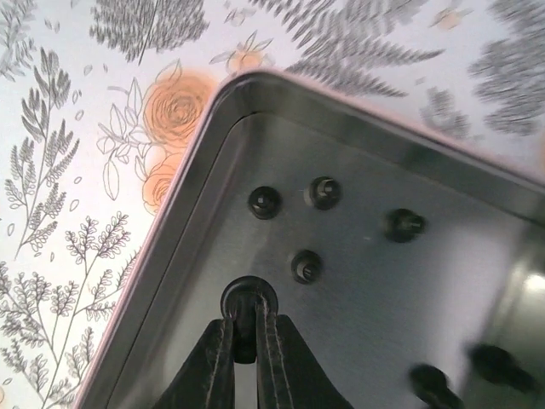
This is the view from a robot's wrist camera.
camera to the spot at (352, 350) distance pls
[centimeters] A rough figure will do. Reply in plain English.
It's about 17 centimetres away.
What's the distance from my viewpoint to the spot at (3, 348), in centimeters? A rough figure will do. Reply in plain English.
Close to 18 centimetres.
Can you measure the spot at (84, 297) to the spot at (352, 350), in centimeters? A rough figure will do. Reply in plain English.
It's about 14 centimetres.
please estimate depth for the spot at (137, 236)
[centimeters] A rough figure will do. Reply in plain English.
Roughly 18 centimetres.
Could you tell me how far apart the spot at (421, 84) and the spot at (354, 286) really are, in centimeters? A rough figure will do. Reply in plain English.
Roughly 10 centimetres.
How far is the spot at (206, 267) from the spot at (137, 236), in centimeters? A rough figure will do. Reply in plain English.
That's roughly 4 centimetres.
